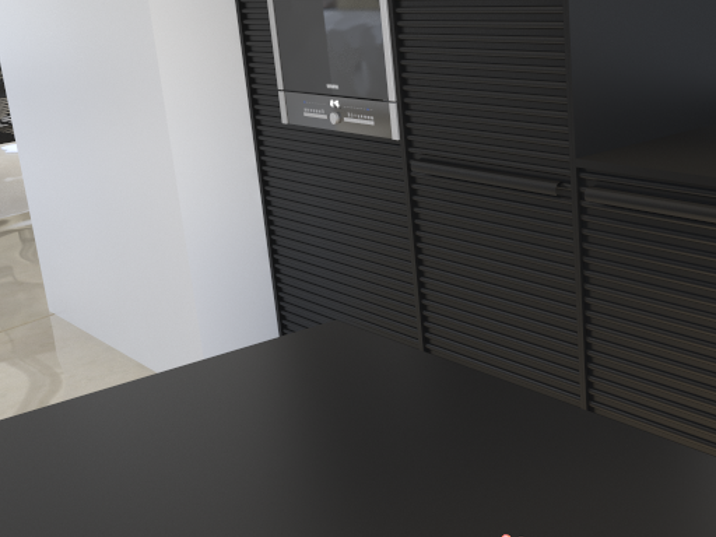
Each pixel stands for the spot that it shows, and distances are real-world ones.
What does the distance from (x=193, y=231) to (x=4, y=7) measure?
147cm

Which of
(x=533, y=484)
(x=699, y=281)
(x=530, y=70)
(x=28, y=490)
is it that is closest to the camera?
(x=533, y=484)

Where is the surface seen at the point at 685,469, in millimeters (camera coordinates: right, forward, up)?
(309, 1151, -188)

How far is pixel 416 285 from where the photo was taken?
3.26 metres

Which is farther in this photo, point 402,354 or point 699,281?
point 699,281

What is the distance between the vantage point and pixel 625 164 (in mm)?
2536

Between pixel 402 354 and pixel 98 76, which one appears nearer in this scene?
pixel 402 354

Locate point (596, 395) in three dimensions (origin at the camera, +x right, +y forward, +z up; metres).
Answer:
(0.54, 2.76, -0.28)

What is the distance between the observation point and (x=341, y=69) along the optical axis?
3.33 m

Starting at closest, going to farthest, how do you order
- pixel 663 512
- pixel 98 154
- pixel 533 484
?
pixel 663 512 → pixel 533 484 → pixel 98 154

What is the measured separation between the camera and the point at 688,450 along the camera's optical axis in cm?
119

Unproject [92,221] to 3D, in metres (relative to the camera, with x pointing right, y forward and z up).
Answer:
(-0.93, 4.40, 0.16)

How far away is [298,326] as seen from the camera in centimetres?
387

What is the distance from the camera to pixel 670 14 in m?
2.73

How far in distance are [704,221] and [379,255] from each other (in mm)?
1167

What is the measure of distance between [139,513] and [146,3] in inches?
103

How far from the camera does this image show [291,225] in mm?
3774

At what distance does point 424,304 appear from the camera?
128 inches

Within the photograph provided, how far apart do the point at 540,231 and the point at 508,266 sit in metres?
0.15

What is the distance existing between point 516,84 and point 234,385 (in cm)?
146

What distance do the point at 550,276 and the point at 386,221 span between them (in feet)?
2.14

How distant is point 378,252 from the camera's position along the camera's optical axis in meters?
3.40

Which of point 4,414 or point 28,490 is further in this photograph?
point 4,414
